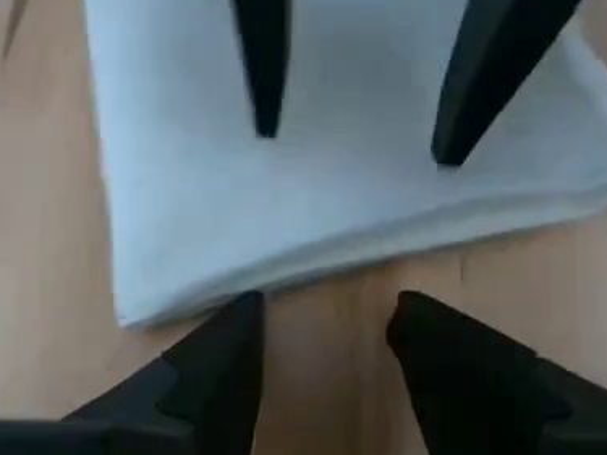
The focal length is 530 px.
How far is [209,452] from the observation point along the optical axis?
0.061 meters

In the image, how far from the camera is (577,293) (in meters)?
0.111

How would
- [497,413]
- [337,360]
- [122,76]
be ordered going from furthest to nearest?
[122,76], [337,360], [497,413]

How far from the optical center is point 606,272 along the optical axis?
11.3cm

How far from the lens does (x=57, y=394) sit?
0.323 feet

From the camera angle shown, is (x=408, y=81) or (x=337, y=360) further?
(x=408, y=81)

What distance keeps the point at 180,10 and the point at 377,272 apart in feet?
0.271

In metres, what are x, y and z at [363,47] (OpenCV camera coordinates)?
(0.015, -0.044, 0.129)

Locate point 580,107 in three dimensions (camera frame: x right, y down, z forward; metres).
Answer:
(0.064, -0.028, 0.124)

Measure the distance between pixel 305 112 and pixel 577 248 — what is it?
0.067 metres

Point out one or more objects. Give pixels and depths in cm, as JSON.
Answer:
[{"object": "napkin", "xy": [363, 141], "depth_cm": 11.9}]

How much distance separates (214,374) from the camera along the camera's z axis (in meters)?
0.069

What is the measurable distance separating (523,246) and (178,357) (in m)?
0.078

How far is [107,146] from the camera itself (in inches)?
4.58

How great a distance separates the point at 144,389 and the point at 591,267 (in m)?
0.095

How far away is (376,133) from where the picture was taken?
0.120 m

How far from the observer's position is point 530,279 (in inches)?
4.40

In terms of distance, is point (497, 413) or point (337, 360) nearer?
point (497, 413)
